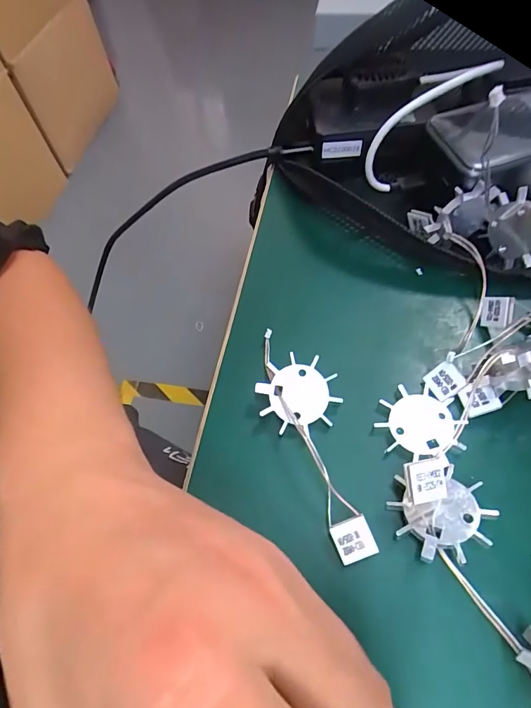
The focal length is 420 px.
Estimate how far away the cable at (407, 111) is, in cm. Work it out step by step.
Edges: (496, 60), (378, 192)
Actual size ≈ 9.5 cm
Size in pixels = sqrt((496 - 378)^2 + (192 - 60)^2) = 177 px
Distance = focal length * actual size / size in pixels = 420 * 9.5 / 177 = 22.5 cm
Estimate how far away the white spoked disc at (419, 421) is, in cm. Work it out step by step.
Edges: (373, 423), (456, 423)
Actual size ≈ 3.9 cm
Size in pixels = 456 - 373 = 83 px
Distance = focal length * actual size / size in pixels = 420 * 3.9 / 83 = 19.7 cm
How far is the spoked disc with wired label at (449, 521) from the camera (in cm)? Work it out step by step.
Edges: (399, 510), (497, 510)
Actual size ≈ 3.9 cm
Size in pixels = 497 - 399 = 98 px
Distance = focal length * actual size / size in pixels = 420 * 3.9 / 98 = 16.7 cm
